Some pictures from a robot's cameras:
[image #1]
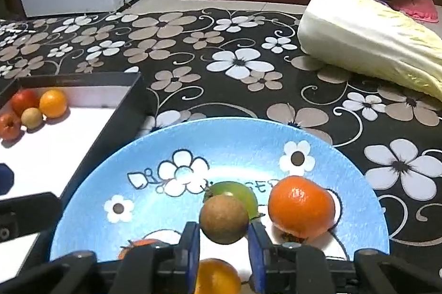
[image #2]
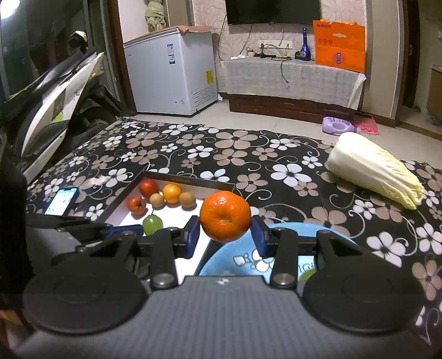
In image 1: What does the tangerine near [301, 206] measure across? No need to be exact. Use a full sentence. The true width of the tangerine near [301, 206] is 4 centimeters.
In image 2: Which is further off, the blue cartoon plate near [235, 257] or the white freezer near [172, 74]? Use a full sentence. Ranking the blue cartoon plate near [235, 257] and the white freezer near [172, 74] by depth, the farther comes out as the white freezer.
